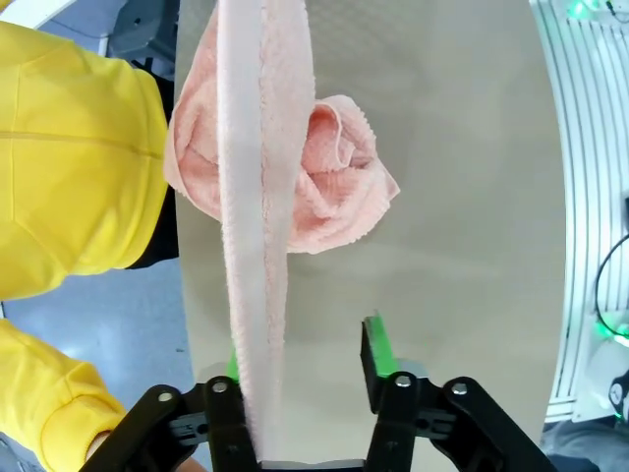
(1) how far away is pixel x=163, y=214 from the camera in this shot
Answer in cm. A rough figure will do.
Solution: Approximately 62 centimetres.
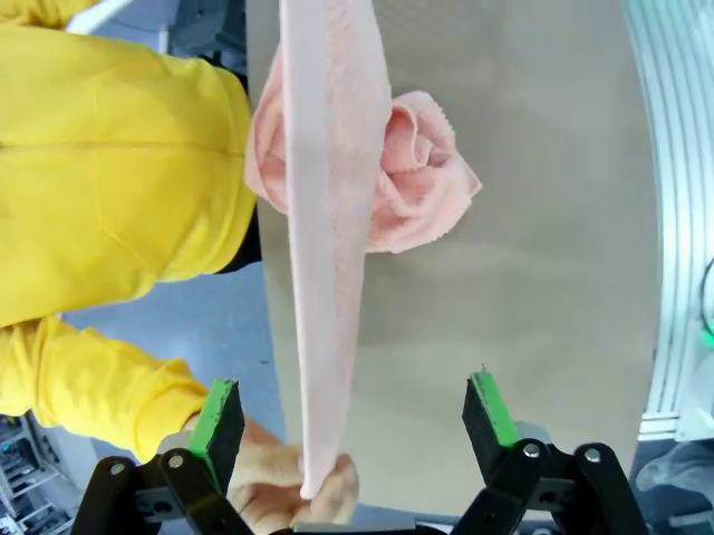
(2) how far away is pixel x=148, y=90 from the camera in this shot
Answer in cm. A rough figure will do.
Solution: Approximately 46 centimetres.
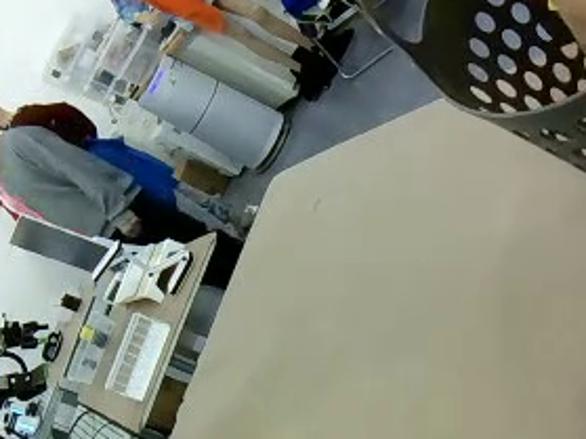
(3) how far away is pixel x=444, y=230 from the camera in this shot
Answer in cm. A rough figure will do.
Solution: Approximately 74 centimetres.
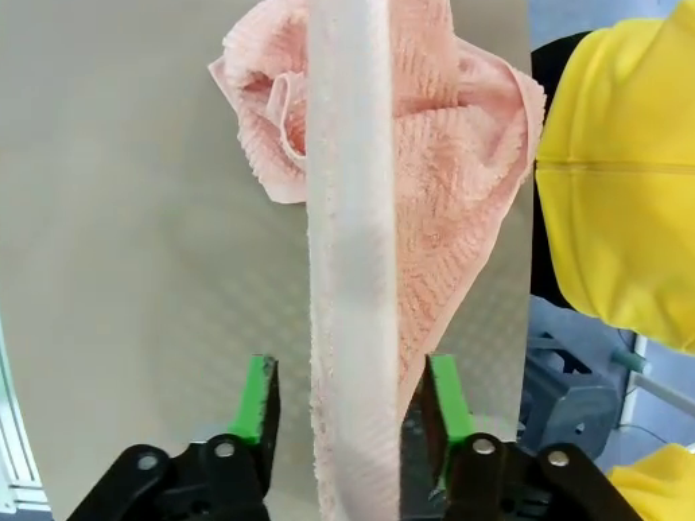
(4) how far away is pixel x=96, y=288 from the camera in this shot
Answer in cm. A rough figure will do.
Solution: Approximately 44 centimetres.
